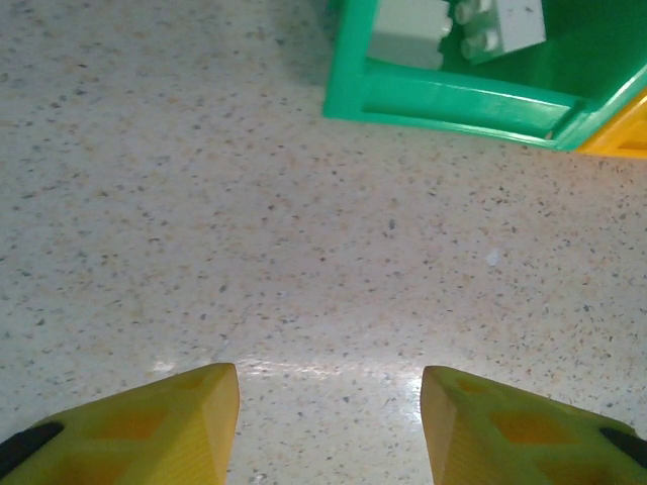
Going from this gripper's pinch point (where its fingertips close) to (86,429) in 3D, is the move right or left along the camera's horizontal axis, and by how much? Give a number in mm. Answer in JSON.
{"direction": "left", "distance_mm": 39}

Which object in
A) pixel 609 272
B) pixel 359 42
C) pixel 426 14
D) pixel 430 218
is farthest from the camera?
pixel 609 272

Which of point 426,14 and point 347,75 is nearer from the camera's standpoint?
point 347,75

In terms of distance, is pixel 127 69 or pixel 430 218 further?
pixel 430 218

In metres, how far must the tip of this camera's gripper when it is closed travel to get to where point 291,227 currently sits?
0.12

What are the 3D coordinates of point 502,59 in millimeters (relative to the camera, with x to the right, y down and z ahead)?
(89, -91, 194)

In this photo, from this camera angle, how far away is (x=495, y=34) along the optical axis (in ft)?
0.55

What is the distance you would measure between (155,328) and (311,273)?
87 mm

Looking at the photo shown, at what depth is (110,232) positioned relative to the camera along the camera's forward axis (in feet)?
0.63

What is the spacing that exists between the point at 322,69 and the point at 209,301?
0.428 feet

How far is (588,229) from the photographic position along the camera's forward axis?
22.8 centimetres

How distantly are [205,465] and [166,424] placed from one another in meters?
0.01

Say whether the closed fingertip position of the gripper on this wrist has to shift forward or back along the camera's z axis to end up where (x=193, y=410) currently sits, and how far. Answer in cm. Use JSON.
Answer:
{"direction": "back", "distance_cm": 2.6}

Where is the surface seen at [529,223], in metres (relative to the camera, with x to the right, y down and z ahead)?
(0.117, -0.010, 0.222)

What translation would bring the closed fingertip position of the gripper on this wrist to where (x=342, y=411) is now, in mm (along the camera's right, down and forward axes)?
(10, 65, 137)

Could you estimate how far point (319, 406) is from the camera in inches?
8.96

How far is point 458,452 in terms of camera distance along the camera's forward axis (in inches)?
2.70

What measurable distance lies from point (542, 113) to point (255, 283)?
155mm

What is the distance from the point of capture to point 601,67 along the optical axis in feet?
0.54

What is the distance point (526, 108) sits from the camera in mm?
163

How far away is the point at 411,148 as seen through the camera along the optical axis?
8.03 inches

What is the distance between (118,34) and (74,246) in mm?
101

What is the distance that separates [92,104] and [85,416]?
0.531 ft

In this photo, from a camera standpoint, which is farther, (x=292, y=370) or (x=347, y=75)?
(x=292, y=370)

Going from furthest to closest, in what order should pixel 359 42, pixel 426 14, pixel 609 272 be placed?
pixel 609 272 → pixel 426 14 → pixel 359 42

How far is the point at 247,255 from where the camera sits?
0.669ft

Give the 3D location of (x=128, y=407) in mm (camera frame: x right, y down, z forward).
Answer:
(-35, 30, 69)
